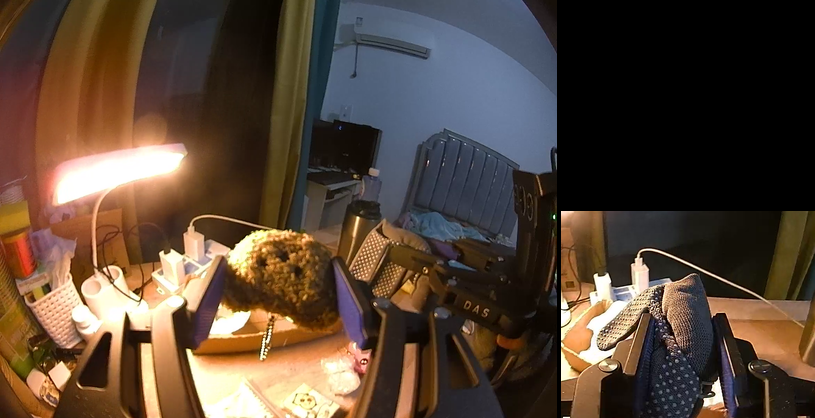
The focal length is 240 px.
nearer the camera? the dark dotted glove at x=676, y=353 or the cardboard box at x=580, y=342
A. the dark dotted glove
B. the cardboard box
A. the dark dotted glove
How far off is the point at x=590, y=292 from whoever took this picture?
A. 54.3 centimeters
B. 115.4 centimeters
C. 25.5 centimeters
A. 54.3 centimeters
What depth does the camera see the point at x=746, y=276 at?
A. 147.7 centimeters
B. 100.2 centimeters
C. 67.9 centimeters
B. 100.2 centimeters
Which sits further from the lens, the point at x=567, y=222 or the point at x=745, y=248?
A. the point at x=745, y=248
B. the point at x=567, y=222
A. the point at x=745, y=248
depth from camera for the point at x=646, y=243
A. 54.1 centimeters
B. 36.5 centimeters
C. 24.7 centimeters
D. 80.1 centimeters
D. 80.1 centimeters
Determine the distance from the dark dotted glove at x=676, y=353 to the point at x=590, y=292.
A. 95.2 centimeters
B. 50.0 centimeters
B. 50.0 centimeters
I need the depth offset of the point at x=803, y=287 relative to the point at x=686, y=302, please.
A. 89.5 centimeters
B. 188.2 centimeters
A. 89.5 centimeters
